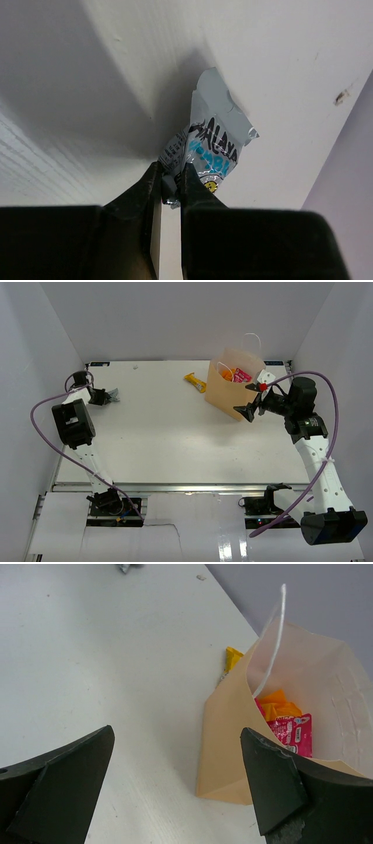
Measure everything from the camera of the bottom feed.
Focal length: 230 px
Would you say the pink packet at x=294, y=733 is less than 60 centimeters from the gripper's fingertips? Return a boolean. true
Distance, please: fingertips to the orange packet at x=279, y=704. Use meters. 0.301 meters
